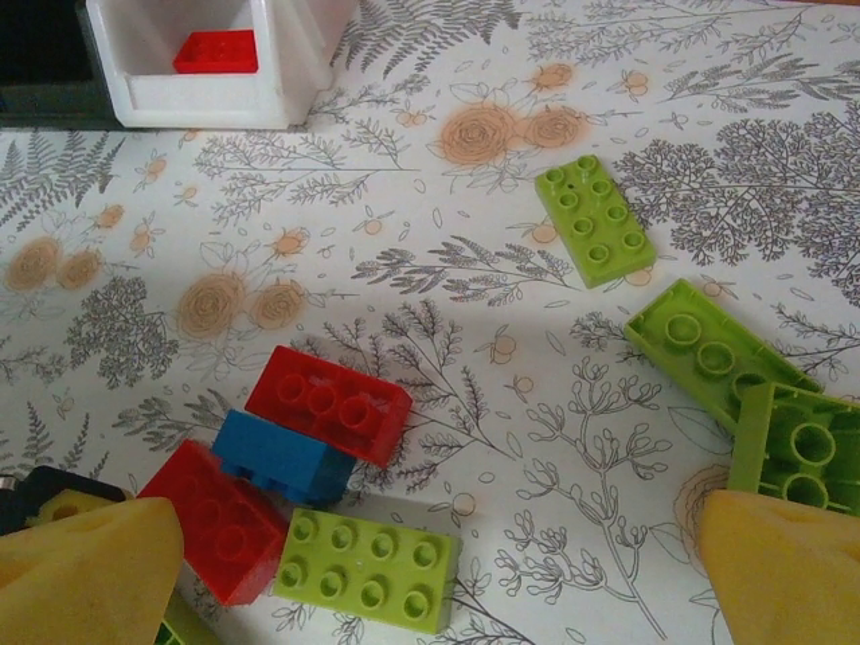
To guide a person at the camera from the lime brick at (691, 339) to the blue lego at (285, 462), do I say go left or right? Left
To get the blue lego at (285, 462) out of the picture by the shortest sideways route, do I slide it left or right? Left
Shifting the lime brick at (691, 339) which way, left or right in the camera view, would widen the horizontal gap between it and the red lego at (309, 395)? Right
